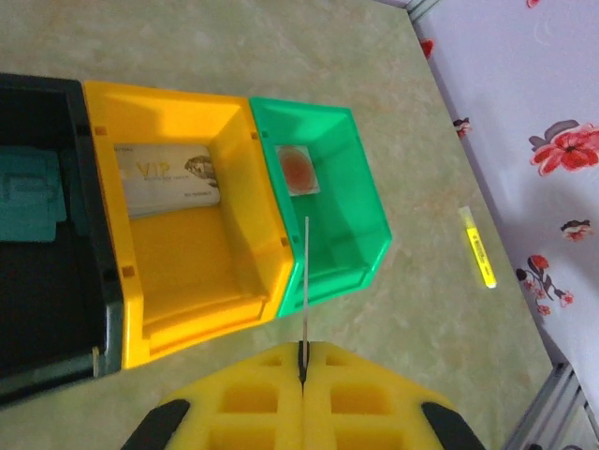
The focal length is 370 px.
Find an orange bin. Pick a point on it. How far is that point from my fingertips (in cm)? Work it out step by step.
Where the fingertips would meet: at (303, 340), depth ≈ 9.5 cm
Orange bin: at (204, 271), depth ≈ 31.3 cm
Forward = object depth − fingertip depth = 31.3 − 9.5 = 21.8 cm
Right of the fingertips ≈ -8.2 cm
Down from the fingertips ≈ 1.0 cm
Straight-line distance = √(forward² + right² + down²) = √(21.8² + (-8.2)² + 1.0²) = 23.3 cm
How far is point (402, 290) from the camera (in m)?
0.46
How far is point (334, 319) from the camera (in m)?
0.39
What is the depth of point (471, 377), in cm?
49.2
